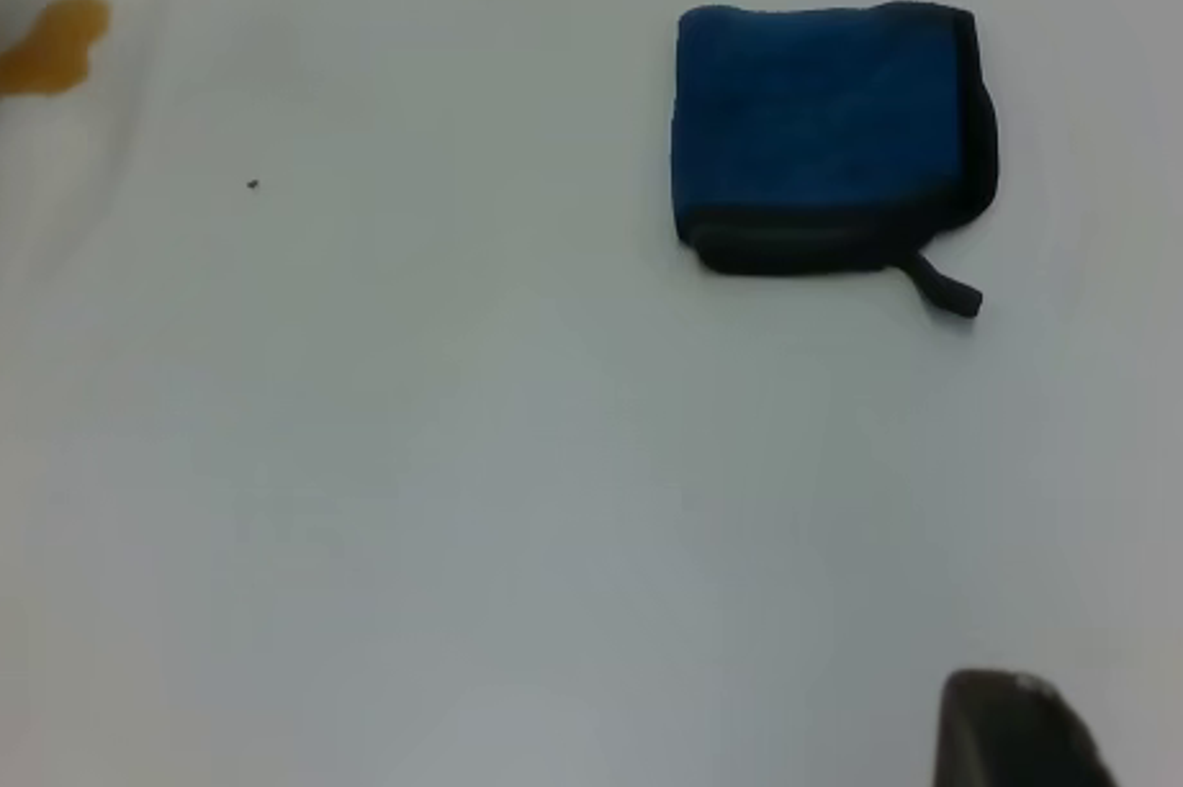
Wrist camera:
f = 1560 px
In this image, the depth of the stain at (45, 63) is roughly 63.3 cm.
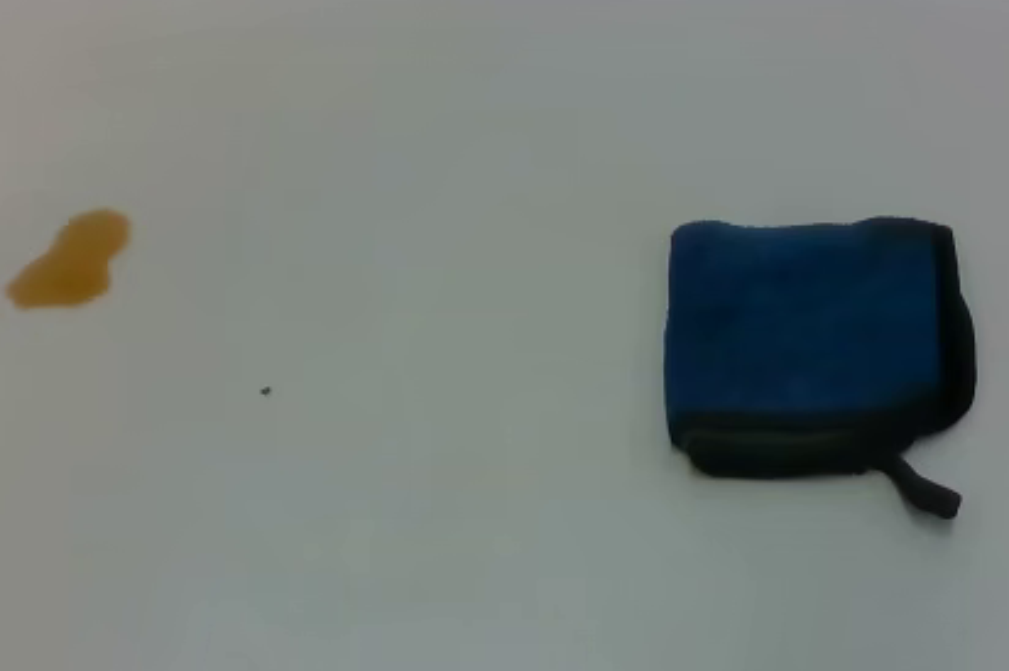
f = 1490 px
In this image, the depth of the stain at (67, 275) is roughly 63.3 cm.
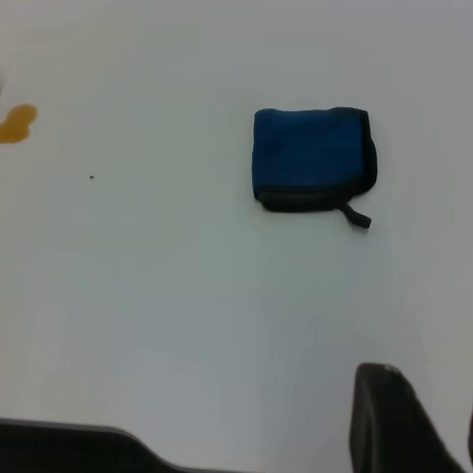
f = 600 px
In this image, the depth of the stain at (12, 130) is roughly 63.3 cm.
